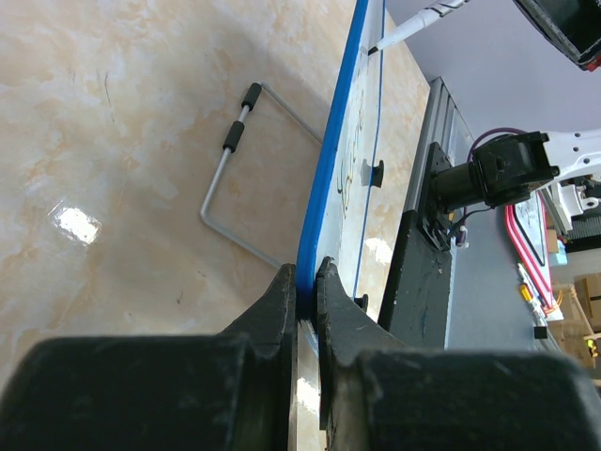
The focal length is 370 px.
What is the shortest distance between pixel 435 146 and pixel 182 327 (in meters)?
0.495

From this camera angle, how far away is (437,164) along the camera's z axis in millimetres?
569

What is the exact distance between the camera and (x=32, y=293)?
0.172 meters

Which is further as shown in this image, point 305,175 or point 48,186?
point 305,175

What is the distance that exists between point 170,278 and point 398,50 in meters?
0.566

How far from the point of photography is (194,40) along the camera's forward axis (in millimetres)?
283

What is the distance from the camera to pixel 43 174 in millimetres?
186

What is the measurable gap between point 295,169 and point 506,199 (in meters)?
0.302

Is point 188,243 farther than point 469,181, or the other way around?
point 469,181

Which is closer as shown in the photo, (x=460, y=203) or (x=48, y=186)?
(x=48, y=186)

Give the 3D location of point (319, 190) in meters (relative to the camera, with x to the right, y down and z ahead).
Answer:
(0.005, -0.012, 0.124)

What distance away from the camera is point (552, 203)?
50.47 inches

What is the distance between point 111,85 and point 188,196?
0.268 ft

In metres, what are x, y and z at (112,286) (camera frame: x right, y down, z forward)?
(-0.105, 0.033, 0.198)

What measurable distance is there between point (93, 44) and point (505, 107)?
754mm

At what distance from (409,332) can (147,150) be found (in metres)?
0.328

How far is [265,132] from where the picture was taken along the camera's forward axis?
0.319 m

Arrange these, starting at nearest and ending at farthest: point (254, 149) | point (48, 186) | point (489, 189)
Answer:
point (48, 186)
point (254, 149)
point (489, 189)

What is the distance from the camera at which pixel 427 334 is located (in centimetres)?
44.0

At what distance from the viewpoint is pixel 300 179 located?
0.339 meters

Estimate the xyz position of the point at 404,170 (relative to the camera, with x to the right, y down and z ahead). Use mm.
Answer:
(139, -78, 517)

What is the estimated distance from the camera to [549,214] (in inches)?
51.90

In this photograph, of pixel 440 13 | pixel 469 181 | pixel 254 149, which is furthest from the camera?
pixel 469 181
